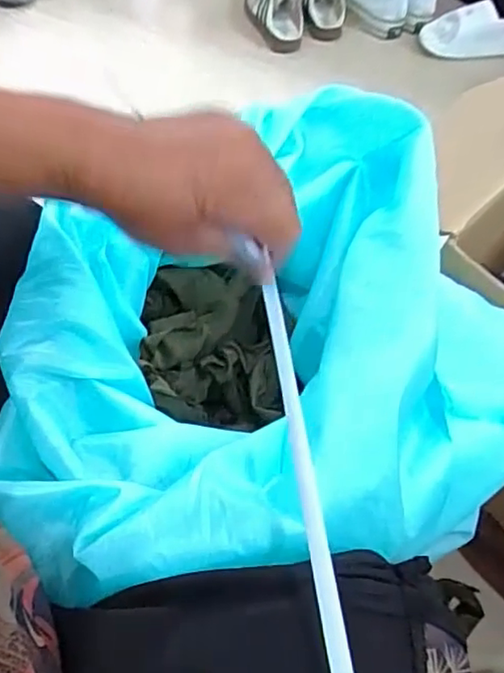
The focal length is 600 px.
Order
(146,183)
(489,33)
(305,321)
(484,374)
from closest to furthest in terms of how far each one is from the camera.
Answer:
(146,183) → (484,374) → (305,321) → (489,33)

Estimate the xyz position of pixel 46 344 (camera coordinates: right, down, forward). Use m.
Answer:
(-0.146, 0.007, 0.407)

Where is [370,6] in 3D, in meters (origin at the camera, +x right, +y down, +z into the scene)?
(0.246, -0.722, 1.558)

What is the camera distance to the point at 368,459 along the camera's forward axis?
1.264 feet

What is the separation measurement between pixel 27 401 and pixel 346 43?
1416 millimetres

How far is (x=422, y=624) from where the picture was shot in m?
0.30

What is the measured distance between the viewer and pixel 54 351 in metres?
0.41

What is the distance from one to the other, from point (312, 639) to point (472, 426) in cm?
22.5

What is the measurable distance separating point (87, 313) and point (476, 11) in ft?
5.04

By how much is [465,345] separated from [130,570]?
31.4 centimetres

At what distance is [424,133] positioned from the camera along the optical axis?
0.53 metres

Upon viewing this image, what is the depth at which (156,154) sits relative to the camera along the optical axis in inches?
11.95

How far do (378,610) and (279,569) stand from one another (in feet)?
0.20

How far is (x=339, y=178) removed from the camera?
56.1 centimetres

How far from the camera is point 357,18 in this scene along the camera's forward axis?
158.0 cm

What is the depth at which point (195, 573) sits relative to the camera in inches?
13.69

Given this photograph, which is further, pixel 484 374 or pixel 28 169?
pixel 484 374

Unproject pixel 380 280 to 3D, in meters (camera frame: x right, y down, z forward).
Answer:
(0.088, -0.035, 0.462)

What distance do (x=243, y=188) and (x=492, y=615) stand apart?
74.6 centimetres

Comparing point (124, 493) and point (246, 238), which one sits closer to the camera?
point (246, 238)

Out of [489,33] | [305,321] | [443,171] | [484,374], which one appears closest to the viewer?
[484,374]

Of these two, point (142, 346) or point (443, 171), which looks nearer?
point (142, 346)

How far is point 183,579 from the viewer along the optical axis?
347 millimetres
